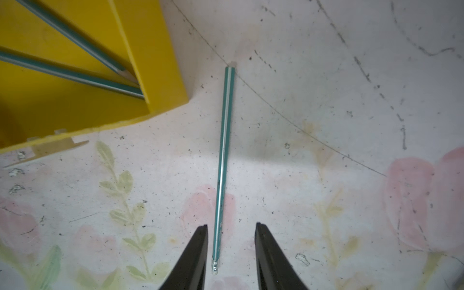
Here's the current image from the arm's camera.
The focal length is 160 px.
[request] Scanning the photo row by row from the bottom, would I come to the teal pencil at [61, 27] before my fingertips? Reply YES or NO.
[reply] NO.
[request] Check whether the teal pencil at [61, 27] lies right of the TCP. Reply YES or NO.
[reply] NO.
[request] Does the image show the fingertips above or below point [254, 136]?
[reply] The fingertips appear below point [254, 136] in the image.
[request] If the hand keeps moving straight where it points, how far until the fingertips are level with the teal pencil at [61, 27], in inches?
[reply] Only counting the approach direction, the teal pencil at [61, 27] is forward of the fingertip plane by 3in.
